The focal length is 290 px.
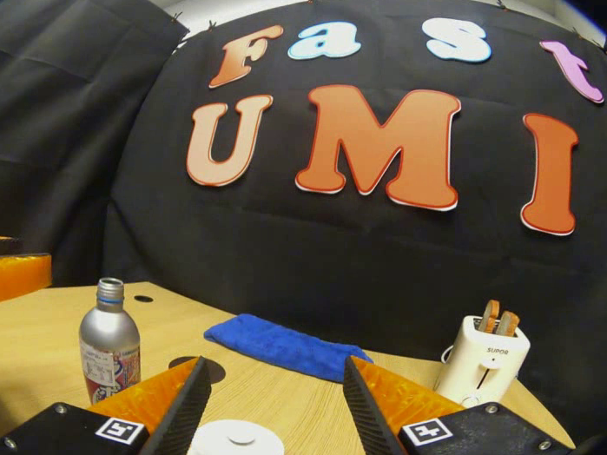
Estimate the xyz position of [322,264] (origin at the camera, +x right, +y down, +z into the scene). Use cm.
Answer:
(4.3, 9.3, 61.6)

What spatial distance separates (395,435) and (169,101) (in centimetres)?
122.9

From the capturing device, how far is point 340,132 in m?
0.622

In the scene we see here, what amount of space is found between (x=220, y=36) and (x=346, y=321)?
4.371 ft

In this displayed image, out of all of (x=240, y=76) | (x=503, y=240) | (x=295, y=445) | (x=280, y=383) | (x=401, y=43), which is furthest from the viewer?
(x=240, y=76)

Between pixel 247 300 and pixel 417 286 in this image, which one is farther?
pixel 247 300

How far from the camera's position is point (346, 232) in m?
0.601

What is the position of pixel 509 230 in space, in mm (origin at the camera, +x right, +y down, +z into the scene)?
(410, 0, 442)

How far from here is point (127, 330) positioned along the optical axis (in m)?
0.199

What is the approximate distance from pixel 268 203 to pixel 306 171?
13.0 cm

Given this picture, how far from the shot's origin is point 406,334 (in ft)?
1.766

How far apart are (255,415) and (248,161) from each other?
25.92 inches

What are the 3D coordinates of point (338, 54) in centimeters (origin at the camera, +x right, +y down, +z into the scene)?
(11.6, -58.0, 66.9)

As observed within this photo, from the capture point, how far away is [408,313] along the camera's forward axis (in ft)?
1.765

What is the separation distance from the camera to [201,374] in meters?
0.119

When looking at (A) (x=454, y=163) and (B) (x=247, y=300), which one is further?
(B) (x=247, y=300)

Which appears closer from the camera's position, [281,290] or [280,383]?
[280,383]

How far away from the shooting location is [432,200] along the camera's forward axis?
51.9 cm

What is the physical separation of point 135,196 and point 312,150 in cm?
69.3

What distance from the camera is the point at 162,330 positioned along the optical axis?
1.617 ft

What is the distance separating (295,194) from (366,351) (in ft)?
1.464

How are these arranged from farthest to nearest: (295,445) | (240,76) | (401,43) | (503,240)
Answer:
(240,76) > (401,43) > (503,240) > (295,445)

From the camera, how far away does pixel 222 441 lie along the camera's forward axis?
17.2cm
